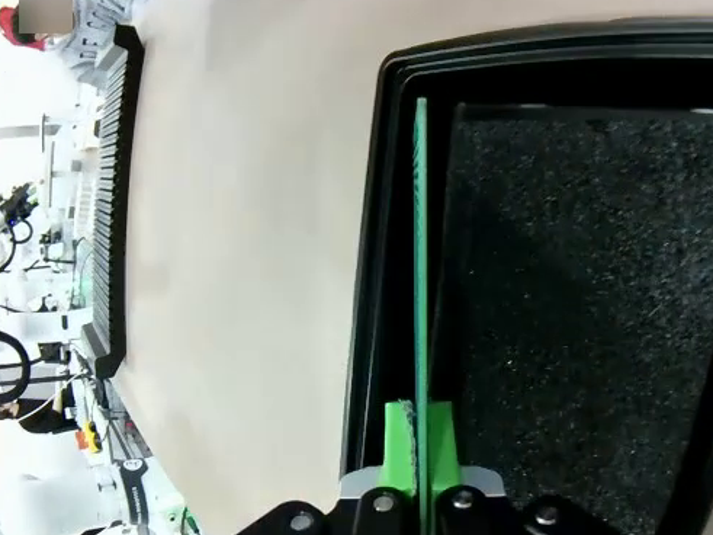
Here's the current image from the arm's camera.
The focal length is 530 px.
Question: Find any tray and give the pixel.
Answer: <588, 41>

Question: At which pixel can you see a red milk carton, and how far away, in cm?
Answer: I can't spot any red milk carton.

